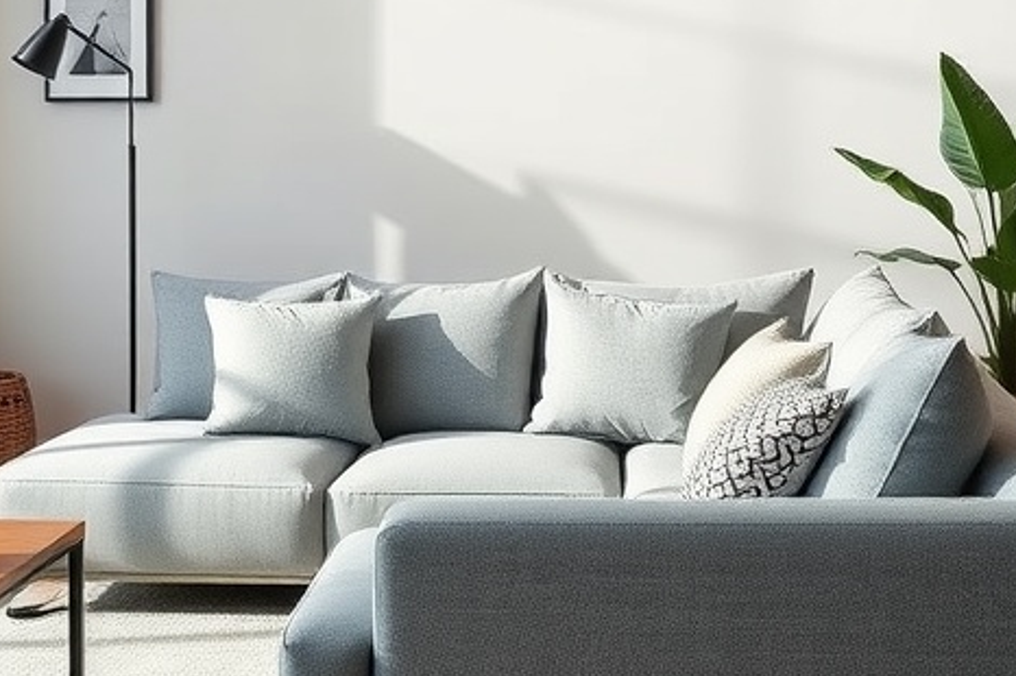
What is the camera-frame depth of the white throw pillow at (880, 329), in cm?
432.0
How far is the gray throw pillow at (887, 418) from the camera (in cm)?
330.1
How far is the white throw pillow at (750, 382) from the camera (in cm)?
424.6
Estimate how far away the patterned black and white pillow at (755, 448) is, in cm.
349.2
